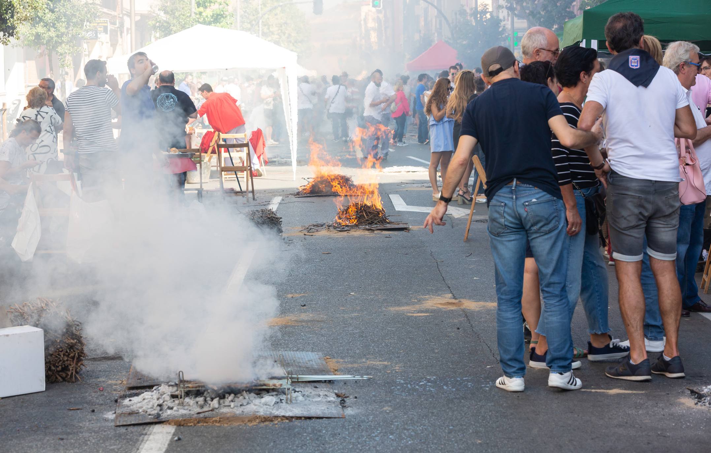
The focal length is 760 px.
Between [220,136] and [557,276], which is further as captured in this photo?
[220,136]

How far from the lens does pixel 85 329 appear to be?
550 centimetres

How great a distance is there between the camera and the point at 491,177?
163 inches

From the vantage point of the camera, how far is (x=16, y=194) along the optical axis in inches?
314

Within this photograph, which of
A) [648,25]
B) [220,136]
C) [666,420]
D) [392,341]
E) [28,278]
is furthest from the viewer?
[220,136]

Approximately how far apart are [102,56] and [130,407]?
2250 inches

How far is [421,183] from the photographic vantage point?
14.2 meters

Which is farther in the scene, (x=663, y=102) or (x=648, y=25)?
(x=648, y=25)

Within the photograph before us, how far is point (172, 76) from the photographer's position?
10609 millimetres

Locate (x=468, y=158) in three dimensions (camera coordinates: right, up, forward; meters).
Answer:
(0.61, 0.37, 4.14)

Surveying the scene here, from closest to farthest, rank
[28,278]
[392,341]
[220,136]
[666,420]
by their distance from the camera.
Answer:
[666,420], [392,341], [28,278], [220,136]

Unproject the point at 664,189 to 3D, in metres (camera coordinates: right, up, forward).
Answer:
(1.74, 0.21, 4.30)

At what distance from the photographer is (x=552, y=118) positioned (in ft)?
13.2

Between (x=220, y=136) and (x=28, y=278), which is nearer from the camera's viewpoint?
(x=28, y=278)

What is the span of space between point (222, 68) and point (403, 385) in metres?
12.5

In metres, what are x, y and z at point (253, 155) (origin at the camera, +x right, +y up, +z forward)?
(-2.18, 1.51, 16.27)

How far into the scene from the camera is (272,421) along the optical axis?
12.4 ft

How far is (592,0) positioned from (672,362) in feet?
84.5

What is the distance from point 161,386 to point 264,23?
7511 centimetres

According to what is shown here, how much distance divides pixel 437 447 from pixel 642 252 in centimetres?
179

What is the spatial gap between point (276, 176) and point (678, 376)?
12685 millimetres

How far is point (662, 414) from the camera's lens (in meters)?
3.82

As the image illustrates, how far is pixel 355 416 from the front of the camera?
384cm
